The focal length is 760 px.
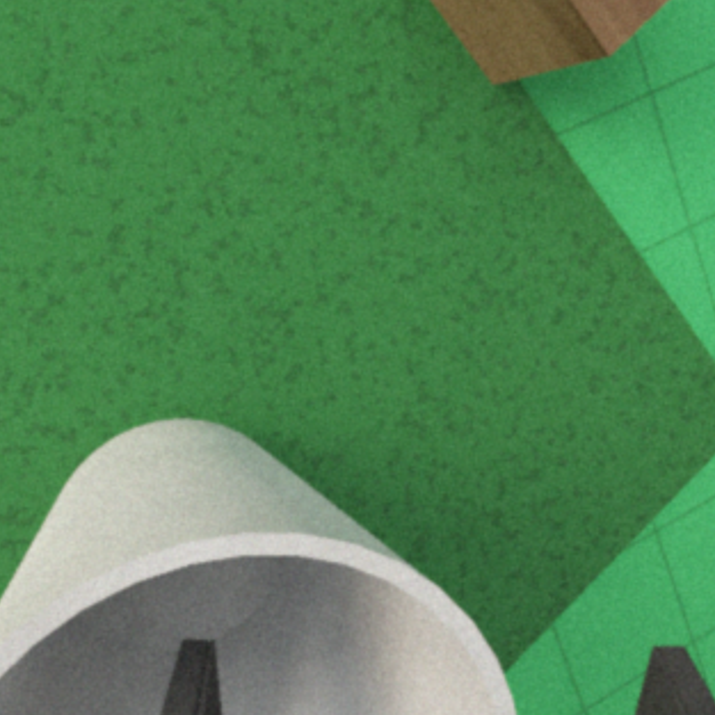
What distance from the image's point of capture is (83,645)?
186mm

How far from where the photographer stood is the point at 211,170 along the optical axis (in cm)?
18.1

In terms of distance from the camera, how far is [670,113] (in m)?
0.220

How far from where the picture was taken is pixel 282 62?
18.0cm

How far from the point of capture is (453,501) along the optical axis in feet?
0.733

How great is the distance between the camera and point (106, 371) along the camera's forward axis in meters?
0.184

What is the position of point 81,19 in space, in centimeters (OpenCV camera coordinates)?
(-6.4, -7.8, 16.3)

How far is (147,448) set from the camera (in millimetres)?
163

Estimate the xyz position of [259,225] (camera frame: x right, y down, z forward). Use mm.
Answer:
(-25, -34, 188)

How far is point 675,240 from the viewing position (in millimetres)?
230

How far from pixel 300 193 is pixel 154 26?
0.053 metres

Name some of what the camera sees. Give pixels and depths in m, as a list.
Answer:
- cup [309, 693]: 0.178 m
